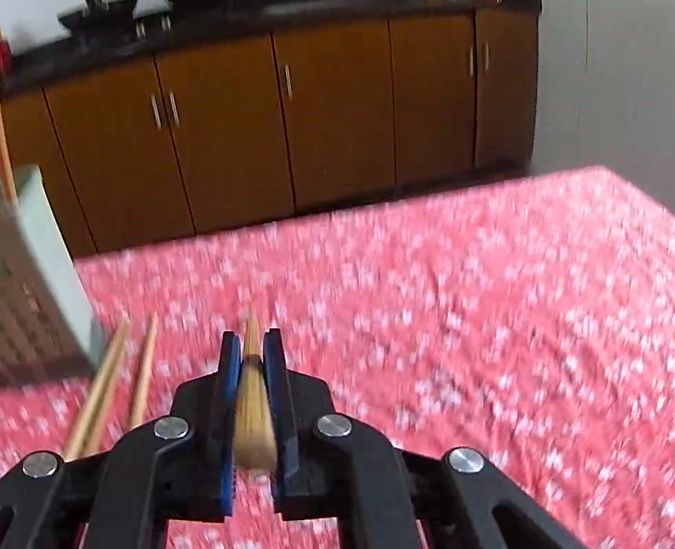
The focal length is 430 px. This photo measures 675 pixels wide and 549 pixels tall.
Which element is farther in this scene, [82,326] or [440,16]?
[440,16]

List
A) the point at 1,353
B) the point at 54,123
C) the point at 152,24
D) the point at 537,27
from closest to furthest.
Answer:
the point at 1,353 → the point at 54,123 → the point at 152,24 → the point at 537,27

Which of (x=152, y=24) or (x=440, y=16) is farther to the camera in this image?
(x=440, y=16)

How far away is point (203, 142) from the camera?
131.7 centimetres

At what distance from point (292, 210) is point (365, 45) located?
0.665m

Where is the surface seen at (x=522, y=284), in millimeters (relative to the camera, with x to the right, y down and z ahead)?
(160, 11, 342)

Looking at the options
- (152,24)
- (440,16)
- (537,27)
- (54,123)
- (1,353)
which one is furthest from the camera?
(537,27)

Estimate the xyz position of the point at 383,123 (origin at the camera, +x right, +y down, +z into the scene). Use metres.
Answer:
(0.185, -0.549, 1.508)

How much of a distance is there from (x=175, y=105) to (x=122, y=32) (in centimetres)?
40.4

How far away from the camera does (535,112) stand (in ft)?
5.631

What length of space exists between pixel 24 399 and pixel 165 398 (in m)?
0.117

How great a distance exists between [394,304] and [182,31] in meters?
1.248

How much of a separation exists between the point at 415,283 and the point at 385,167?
1.349m

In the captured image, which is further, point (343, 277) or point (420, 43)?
point (420, 43)

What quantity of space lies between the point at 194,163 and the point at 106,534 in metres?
1.439

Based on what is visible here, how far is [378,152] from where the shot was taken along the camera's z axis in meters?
1.576

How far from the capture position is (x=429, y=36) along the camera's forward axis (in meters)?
1.360

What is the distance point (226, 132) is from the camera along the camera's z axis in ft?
4.356

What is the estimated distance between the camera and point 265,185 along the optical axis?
1495 millimetres

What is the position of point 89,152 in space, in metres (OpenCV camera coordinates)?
(-0.804, -0.399, 1.183)

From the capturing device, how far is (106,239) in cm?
138.9

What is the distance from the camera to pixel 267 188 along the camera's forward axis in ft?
4.942

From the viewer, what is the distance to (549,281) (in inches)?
13.49
